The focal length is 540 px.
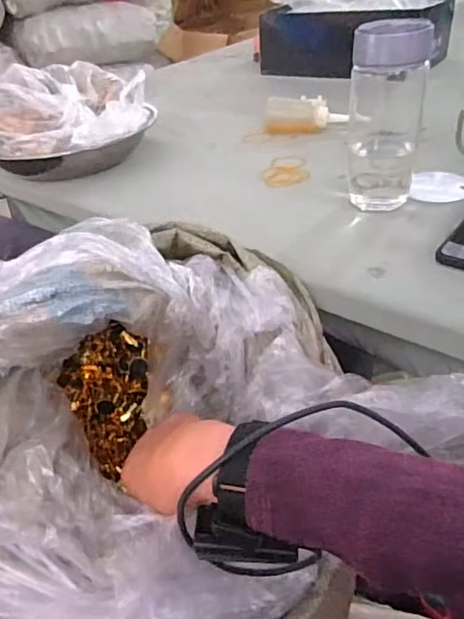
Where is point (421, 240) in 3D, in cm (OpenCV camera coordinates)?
(17.6, -6.5, 52.6)

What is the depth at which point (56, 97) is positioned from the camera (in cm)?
70.6

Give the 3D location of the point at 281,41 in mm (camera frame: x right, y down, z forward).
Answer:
(91, -506, 1026)

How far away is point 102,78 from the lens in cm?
77.9

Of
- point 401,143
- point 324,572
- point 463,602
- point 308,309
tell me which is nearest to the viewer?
point 463,602

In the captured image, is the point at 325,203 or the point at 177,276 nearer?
the point at 177,276

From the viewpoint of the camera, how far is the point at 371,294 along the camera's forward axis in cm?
46.6

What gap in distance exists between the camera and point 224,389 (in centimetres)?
46.2

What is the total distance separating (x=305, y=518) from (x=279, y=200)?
38.3 centimetres

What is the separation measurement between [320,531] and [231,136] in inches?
24.33

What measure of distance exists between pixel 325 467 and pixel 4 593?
0.726 feet

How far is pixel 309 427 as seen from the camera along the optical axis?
0.42 meters

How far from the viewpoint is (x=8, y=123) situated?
0.66 metres

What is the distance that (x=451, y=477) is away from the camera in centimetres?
32.7

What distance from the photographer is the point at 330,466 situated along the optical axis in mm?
336

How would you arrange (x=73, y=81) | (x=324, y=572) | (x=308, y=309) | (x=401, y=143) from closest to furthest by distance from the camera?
(x=324, y=572)
(x=308, y=309)
(x=401, y=143)
(x=73, y=81)

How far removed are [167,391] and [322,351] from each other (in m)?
0.15

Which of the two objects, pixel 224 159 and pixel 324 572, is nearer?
pixel 324 572

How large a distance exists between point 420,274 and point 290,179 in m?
0.24

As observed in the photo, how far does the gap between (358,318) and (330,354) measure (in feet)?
0.13

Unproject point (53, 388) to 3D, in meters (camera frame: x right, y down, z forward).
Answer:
(-0.151, 0.066, 0.441)

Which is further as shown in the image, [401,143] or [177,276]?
[401,143]

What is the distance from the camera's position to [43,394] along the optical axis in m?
0.42
